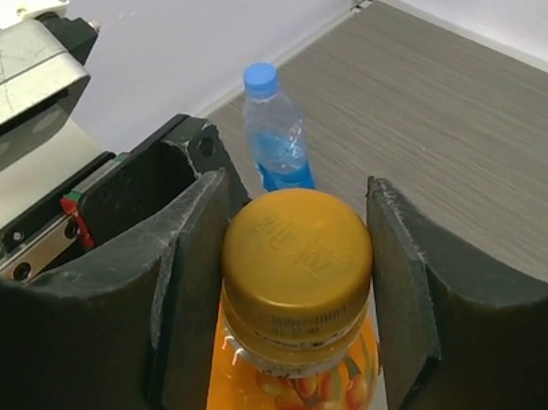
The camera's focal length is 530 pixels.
Input: Suppose the amber cap near <296, 246> doesn't move. Would the blue cap near <259, 76> have to travel farther from the camera or closer to the camera to reach it? Format: JSON
Output: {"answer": "closer"}
Input: Down or up in the picture: which way must the blue cap near <259, 76> go to end up at the squat orange bottle? Format: JSON
Output: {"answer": "down"}
Input: In the image, to move the amber cap near <296, 246> to the squat orange bottle, is the direction down or up? Format: JSON
Output: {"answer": "down"}
Input: Is the amber cap near <296, 246> over 10mm wide? Format: JSON
Output: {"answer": true}
Input: In the robot's view, is the blue cap near <259, 76> wider than 46mm? Format: JSON
Output: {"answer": false}
